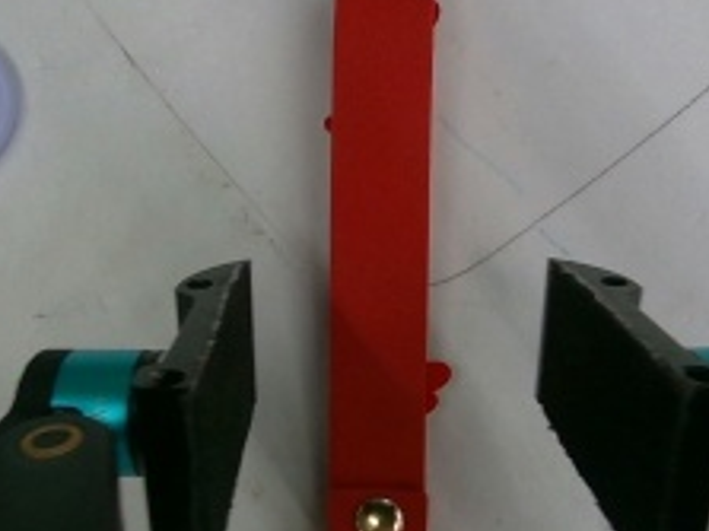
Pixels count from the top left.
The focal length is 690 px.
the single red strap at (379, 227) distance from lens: 0.11 m
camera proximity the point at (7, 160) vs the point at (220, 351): the point at (220, 351)
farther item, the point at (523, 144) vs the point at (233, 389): the point at (523, 144)
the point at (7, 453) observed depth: 0.06 m
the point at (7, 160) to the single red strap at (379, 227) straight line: 0.07 m
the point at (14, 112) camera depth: 0.13 m
